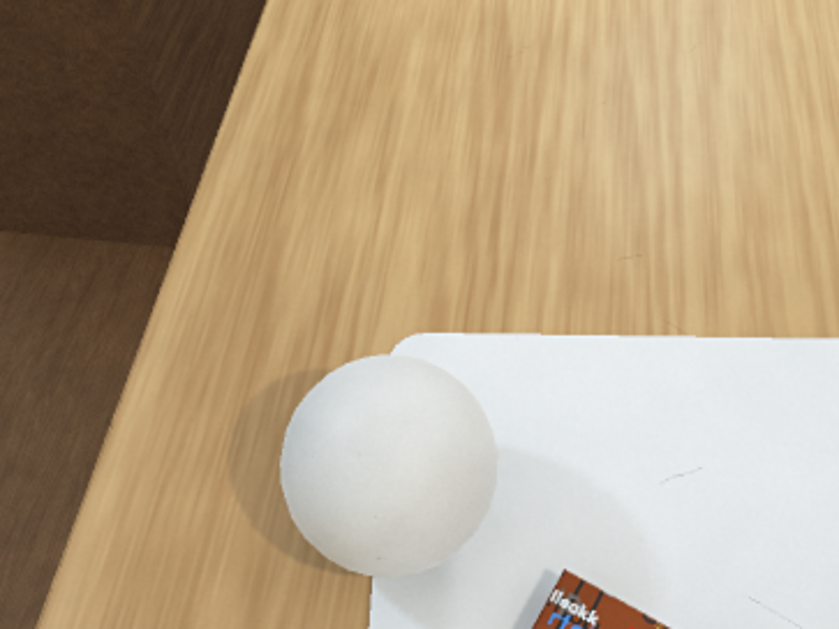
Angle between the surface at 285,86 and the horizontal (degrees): 0°
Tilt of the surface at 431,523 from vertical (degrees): 26°
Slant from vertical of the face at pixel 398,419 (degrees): 81°
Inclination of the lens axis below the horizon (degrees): 55°
